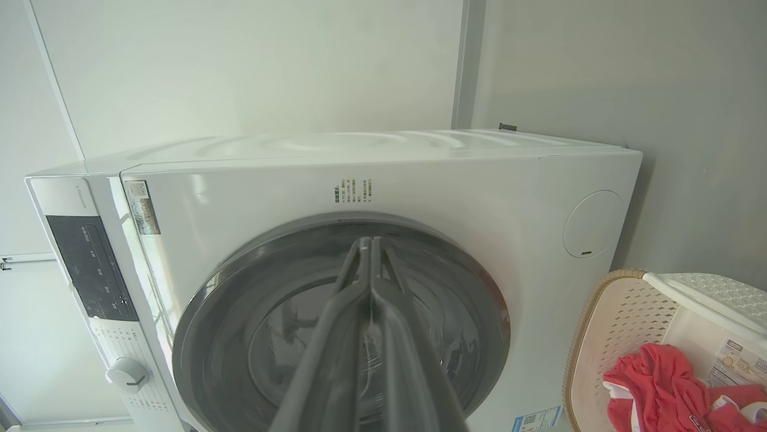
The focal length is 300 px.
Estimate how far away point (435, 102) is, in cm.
88.9
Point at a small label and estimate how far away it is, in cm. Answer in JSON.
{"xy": [352, 191], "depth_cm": 36.3}
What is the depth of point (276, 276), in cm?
37.5
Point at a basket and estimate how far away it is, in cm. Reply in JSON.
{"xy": [640, 315], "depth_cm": 39.7}
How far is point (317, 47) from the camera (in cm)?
78.3
